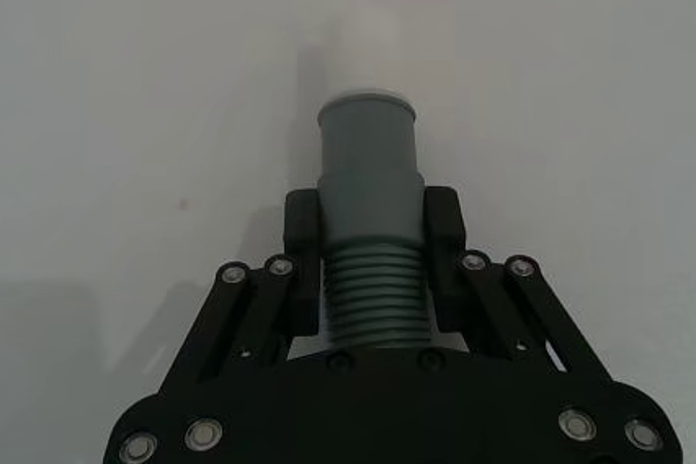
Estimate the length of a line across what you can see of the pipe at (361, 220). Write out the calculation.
True size: about 2.4 cm
Opposite edges: (323, 223), (422, 217)
Apparent size = sqrt((422 - 323)^2 + (223 - 217)^2) = 99 px
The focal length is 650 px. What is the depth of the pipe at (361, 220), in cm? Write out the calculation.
Distance from the camera = focal length * true size / apparent size = 650 * 2.4 / 99 = 15.8 cm
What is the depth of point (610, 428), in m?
0.095
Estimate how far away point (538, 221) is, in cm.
16.8
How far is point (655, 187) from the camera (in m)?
0.170
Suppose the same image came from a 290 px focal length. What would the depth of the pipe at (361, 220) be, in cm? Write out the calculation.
Distance from the camera = focal length * true size / apparent size = 290 * 2.4 / 99 = 7.0 cm
